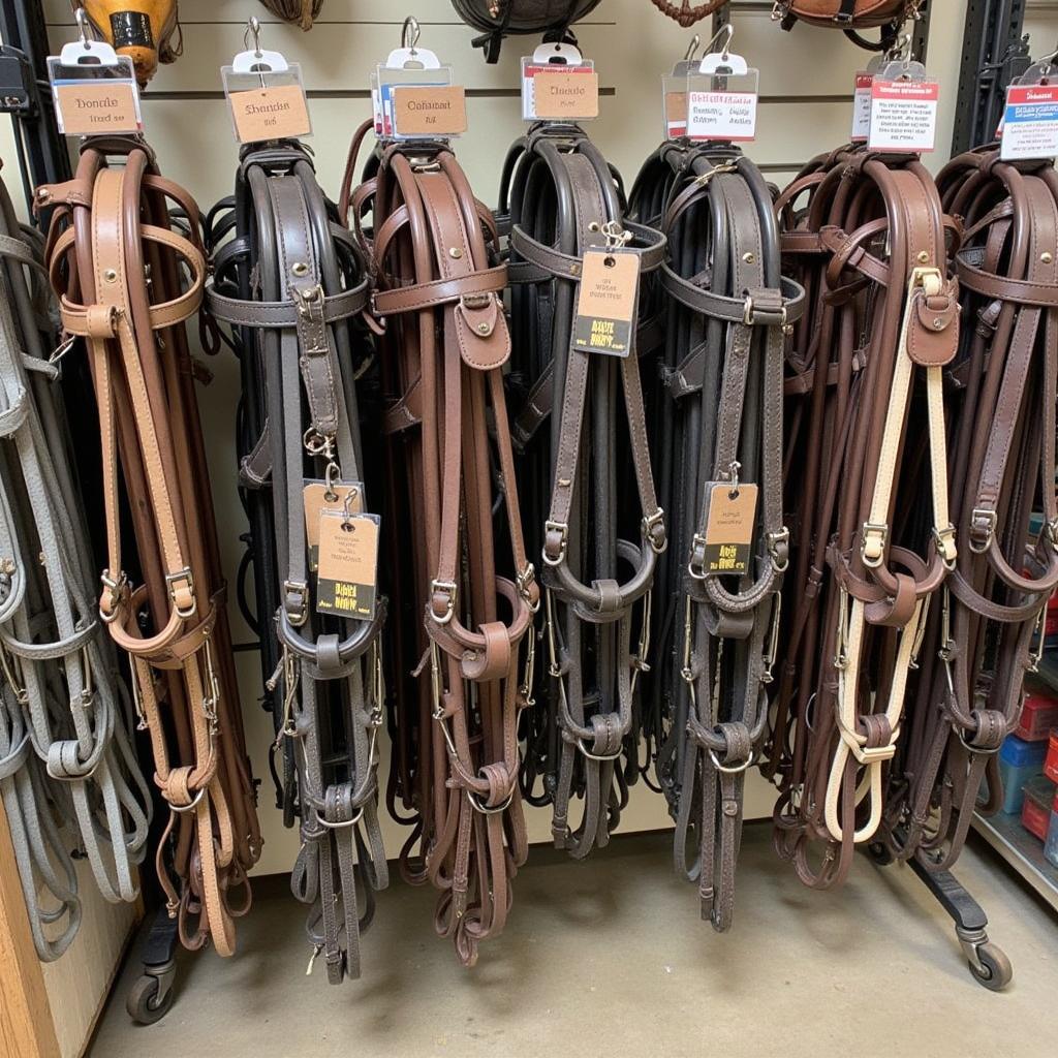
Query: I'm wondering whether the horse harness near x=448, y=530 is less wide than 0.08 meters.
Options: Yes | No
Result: No
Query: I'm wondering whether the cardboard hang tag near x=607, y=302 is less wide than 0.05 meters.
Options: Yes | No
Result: No
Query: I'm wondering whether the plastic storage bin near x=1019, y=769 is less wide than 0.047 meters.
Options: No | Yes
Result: No
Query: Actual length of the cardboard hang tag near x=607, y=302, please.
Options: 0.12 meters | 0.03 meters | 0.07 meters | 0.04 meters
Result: 0.12 meters
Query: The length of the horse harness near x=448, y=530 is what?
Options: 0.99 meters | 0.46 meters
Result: 0.99 meters
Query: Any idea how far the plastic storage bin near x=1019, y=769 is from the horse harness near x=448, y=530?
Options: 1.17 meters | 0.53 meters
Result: 1.17 meters
